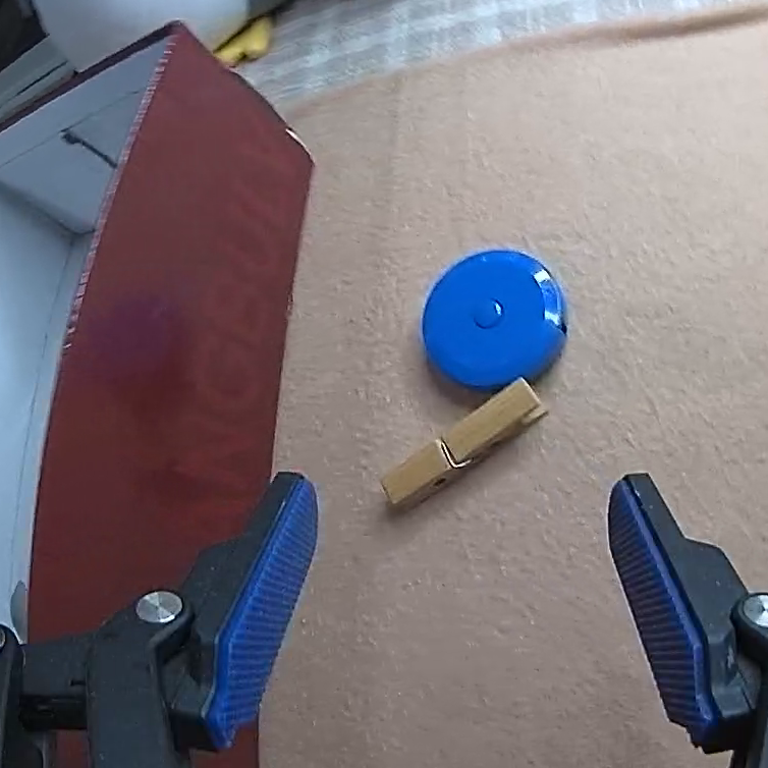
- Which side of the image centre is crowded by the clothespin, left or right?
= right
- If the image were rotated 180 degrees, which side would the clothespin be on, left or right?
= left
